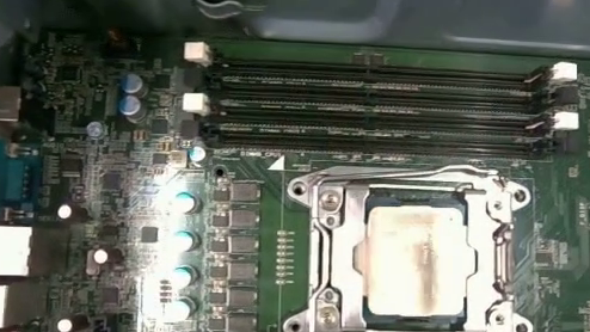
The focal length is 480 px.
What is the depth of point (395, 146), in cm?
19.8
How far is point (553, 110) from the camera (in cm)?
19.4
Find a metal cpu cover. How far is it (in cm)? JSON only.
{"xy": [430, 258], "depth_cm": 18.9}
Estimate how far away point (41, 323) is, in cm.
18.1
